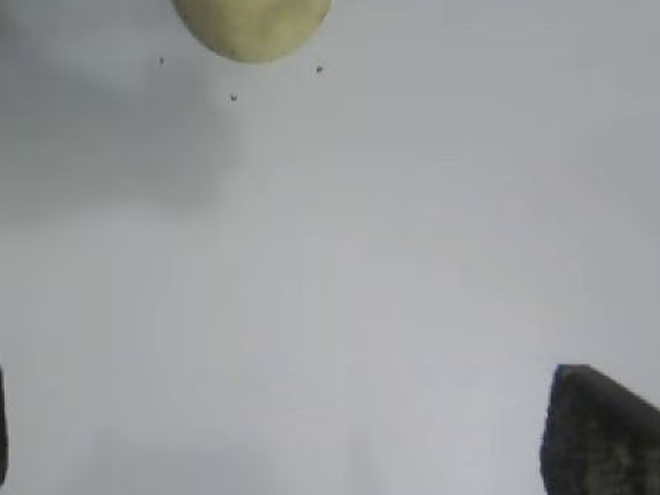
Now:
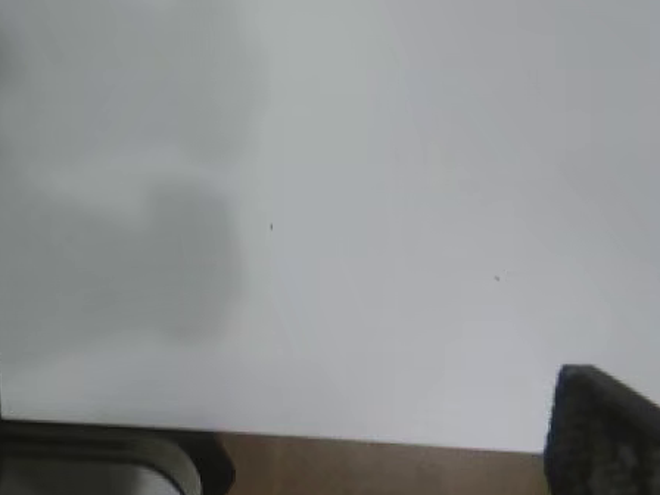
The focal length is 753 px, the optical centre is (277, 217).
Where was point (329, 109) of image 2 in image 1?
[360, 437]
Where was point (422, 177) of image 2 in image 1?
out of view
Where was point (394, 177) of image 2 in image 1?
out of view
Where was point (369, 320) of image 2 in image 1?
out of view
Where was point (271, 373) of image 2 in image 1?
out of view
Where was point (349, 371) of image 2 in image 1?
out of view
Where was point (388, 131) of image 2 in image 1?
[415, 464]
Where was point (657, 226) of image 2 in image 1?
out of view
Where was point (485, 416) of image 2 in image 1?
out of view
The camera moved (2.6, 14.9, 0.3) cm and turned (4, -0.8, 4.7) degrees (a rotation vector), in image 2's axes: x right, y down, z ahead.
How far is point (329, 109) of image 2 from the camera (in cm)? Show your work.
Match in image 1: (360, 437)
Lens distortion: small
With the camera's turn undone = (360, 437) rotated by (-4, 0.8, -4.7) degrees = (393, 487)
Parallax in y = 487 − 109 = 378 px
Pixels from centre = 487 − 217 = 270 px
Depth = (focal length × move down − pixels from centre × move ahead) / parallax = (753 × 14.9 − 270 × 0.3) / 378 = (11219.7 − 81) / 378 = 11138.7 / 378 = 29.5 cm
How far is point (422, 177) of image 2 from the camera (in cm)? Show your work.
Match in image 1: out of view, so can't triangulate
Depth ≈ 29.2 cm
